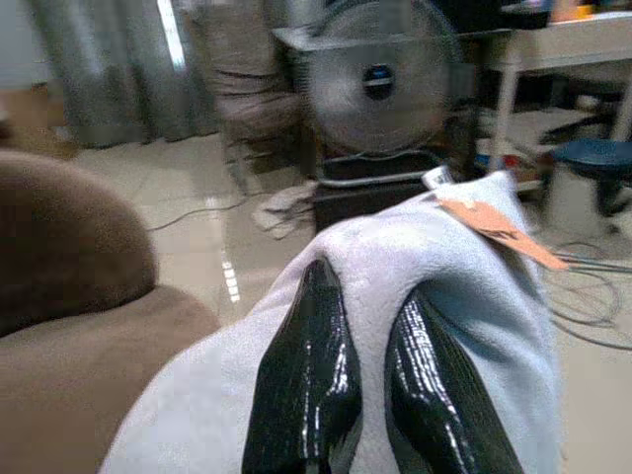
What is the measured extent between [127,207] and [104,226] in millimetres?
54

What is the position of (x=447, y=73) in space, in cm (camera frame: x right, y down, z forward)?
(34.4, -43.8, 108.1)

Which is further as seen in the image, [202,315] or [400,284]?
[202,315]

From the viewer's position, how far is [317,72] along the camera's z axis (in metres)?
1.106

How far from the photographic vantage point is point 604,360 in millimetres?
958

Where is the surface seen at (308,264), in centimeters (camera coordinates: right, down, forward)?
(-0.3, 0.7, 9.6)

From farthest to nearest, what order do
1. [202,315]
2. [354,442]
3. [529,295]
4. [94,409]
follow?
[202,315] → [94,409] → [529,295] → [354,442]

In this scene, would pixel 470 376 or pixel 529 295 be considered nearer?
pixel 470 376

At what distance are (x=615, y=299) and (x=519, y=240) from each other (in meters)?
1.249

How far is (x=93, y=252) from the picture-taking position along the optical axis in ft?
2.367

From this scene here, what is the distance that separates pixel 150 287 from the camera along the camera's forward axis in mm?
814

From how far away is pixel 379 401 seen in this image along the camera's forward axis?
0.225 ft

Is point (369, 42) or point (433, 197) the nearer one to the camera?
point (433, 197)

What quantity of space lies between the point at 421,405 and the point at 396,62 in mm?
1140

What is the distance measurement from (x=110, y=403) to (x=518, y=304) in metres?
0.605

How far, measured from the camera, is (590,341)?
100.5 centimetres

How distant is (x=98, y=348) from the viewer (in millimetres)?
655

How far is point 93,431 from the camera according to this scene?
1.703ft

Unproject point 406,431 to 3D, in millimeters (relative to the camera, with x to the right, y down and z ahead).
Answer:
(13, 30, 63)

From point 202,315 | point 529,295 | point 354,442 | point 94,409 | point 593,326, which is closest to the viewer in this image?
point 354,442

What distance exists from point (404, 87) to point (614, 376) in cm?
86.8

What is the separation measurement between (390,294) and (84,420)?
61.0 centimetres

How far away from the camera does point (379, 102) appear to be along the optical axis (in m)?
1.099
